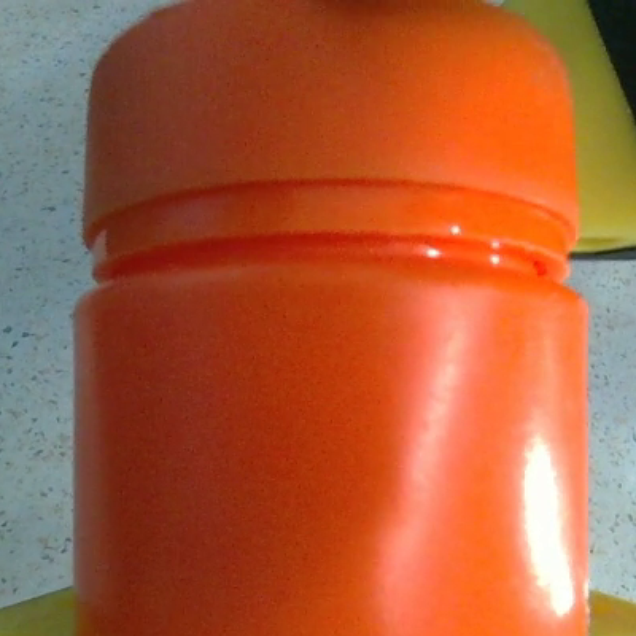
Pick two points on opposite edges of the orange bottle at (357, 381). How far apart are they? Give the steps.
Physical size ~ 5.2 cm
Edge pixels: (77, 381), (585, 381)
Size in pixels = 585 - 77 = 508 px
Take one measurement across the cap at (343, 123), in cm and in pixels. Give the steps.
Physical size ~ 5.1 cm
Edge pixels: (89, 118), (571, 128)
Size in pixels = sqrt((571 - 89)**2 + (128 - 118)**2) = 482 px
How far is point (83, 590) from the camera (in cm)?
6.2
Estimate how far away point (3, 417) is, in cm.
27.4
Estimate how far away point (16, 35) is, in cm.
39.3
